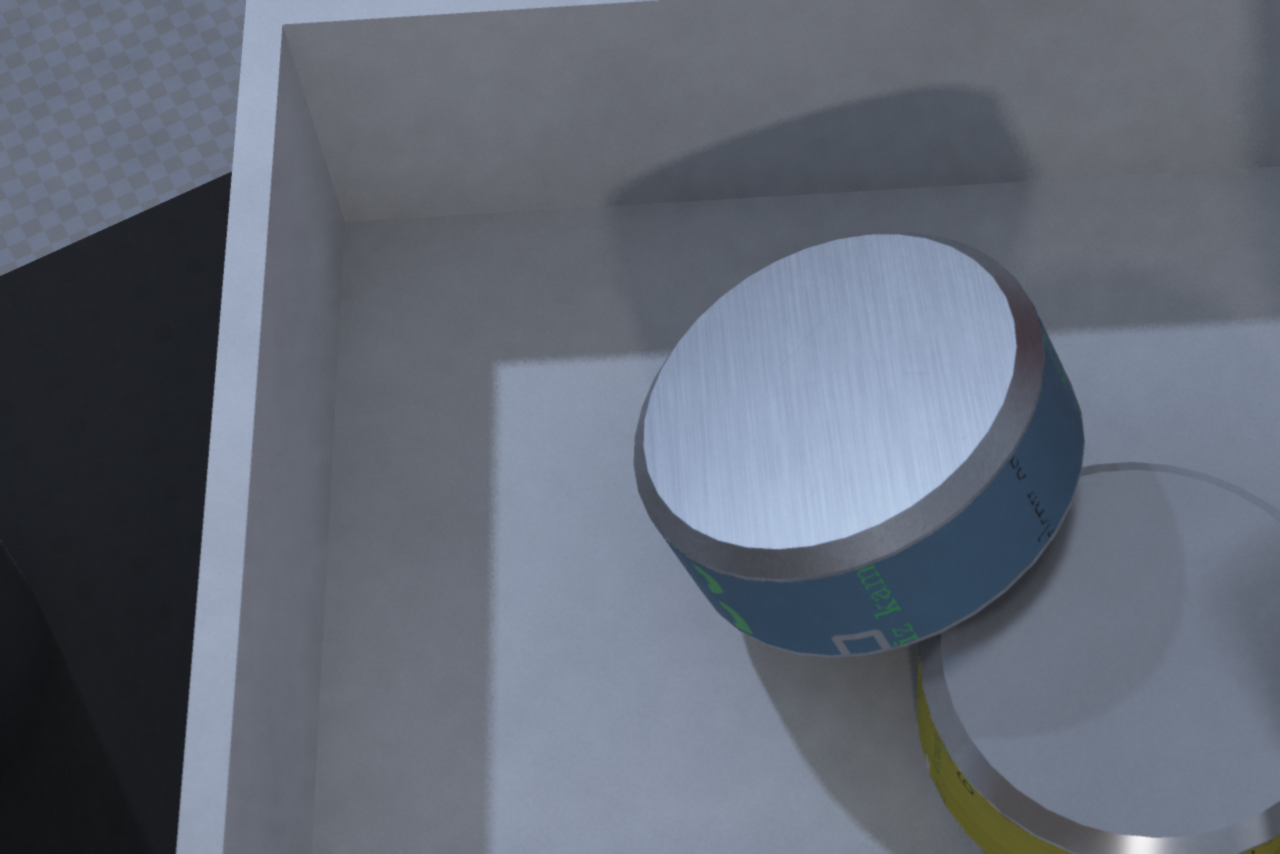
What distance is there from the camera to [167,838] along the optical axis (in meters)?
0.507

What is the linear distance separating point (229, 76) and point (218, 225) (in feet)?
2.796

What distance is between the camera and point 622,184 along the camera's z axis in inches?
22.33

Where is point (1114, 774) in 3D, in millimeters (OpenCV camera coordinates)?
(88, 64, 458)

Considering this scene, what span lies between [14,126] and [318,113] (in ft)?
3.002

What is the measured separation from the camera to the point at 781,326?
19.40 inches

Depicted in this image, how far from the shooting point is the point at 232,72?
141.3cm

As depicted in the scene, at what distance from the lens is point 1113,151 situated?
0.559 meters

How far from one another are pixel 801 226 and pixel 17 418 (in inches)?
7.24

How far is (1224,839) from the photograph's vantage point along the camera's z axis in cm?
45.2

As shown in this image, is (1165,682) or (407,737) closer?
(1165,682)

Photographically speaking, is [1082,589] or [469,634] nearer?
[1082,589]

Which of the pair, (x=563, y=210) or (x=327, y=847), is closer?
(x=327, y=847)

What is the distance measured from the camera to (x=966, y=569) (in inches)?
18.10

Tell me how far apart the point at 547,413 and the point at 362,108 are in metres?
0.078

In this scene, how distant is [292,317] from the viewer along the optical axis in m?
0.510

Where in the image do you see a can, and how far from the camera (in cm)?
(861, 444), 46.4 cm

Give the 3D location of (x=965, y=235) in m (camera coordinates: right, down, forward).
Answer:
(0.074, -0.044, 0.563)
